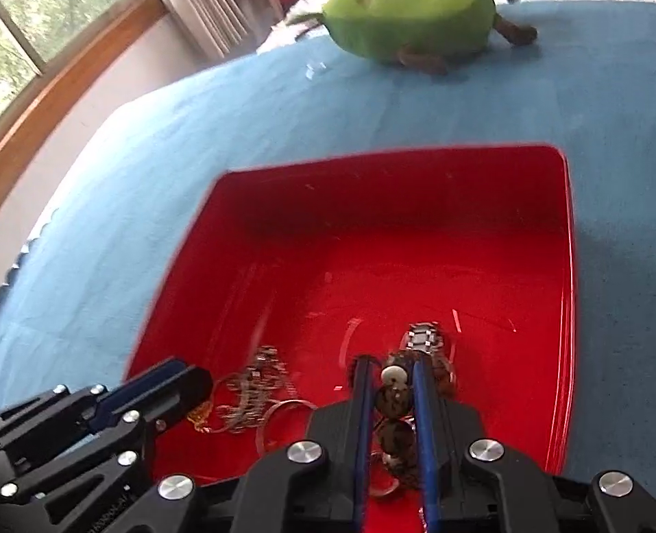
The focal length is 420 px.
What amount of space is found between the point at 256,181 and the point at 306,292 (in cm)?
9.0

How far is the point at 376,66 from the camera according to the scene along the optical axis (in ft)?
1.430

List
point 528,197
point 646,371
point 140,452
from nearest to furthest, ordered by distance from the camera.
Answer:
point 140,452 → point 646,371 → point 528,197

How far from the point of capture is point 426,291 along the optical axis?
0.856 feet

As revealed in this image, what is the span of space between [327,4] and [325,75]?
0.309 feet

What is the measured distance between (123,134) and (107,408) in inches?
27.40

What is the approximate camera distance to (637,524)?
0.145 feet

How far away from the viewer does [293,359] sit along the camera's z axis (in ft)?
0.911

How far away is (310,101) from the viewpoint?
448mm

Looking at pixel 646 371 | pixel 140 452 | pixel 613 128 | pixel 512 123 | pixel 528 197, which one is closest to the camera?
pixel 140 452

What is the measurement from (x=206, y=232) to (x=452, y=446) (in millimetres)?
266

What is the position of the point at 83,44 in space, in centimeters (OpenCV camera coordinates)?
(-106.1, -90.2, 136.9)

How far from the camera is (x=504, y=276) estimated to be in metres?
0.242

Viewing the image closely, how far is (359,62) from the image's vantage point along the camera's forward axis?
0.457 m

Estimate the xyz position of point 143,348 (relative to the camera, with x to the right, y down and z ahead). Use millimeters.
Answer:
(-124, 53, 259)

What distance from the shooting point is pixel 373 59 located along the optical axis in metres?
0.416

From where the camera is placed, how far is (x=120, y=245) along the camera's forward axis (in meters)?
0.470

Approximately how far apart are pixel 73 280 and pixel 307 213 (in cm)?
37.3

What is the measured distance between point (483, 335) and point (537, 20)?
0.375 meters

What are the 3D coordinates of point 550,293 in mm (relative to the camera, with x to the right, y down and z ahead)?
(129, 17, 222)

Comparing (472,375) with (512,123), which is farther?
(512,123)

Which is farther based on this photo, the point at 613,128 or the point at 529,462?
the point at 613,128

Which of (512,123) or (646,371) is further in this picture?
(512,123)
